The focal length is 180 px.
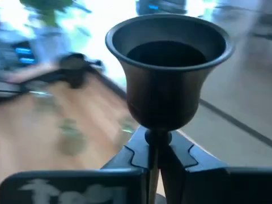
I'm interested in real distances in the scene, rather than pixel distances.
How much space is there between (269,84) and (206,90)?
82.7 centimetres

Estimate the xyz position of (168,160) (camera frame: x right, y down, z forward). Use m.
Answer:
(0.014, 0.025, 0.078)

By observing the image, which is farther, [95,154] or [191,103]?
[95,154]

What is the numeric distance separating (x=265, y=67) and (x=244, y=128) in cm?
128.6

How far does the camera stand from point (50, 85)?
716 mm

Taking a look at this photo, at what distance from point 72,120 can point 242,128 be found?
169.2 centimetres

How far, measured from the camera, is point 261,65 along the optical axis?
8.287 feet

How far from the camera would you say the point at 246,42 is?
2.81 meters

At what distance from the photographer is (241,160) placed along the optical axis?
4.854 ft

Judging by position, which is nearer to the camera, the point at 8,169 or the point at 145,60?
the point at 145,60

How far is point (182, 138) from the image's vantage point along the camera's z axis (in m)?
0.08

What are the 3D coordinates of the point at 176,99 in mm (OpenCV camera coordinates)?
(14, -1, 64)

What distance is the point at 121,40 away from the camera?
7.6cm

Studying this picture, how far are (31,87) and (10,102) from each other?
3.33 inches

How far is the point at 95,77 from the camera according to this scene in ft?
2.48

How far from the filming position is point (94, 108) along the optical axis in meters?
0.61

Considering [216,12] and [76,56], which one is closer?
[76,56]
